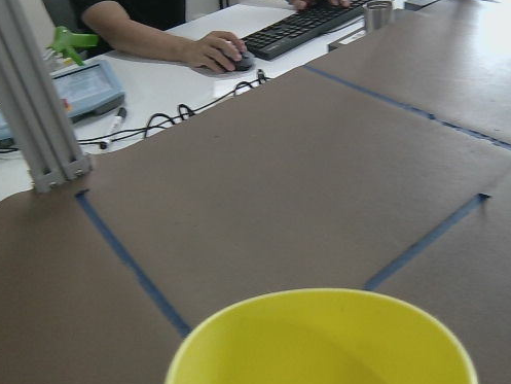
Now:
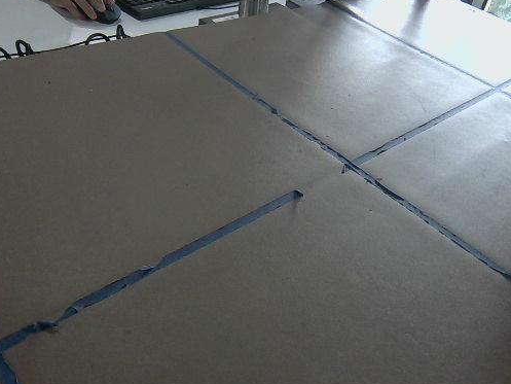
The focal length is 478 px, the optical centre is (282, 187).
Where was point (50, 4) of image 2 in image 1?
[189, 66]
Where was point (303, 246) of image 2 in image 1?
[507, 251]
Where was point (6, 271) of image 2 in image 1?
hidden
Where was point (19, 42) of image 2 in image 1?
[180, 106]
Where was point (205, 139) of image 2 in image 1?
[370, 159]
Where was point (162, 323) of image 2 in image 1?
hidden
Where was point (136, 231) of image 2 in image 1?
[332, 260]
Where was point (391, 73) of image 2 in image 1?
out of view
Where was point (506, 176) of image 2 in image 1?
out of view
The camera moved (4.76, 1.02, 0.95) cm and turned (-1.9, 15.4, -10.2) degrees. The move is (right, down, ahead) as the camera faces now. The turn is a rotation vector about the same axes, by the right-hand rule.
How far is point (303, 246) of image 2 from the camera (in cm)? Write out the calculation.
Same point in image 1: (507, 251)
Lens distortion: small
With the camera's turn undone = (507, 251) rotated by (1.9, -15.4, 10.2) degrees = (353, 255)
Parallax in x = 353 - 303 = 50 px
Pixels from centre = 353 - 282 = 71 px
Depth = (focal length × move right - pixels from centre × move ahead) / parallax = (478 × 4.76 - 71 × 0.95) / 50 = (2275.28 - 67.45) / 50 = 2207.83 / 50 = 44.2 cm
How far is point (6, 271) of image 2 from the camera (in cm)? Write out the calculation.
Same point in image 1: hidden, so can't triangulate
Depth by eye ≈ 37.6 cm
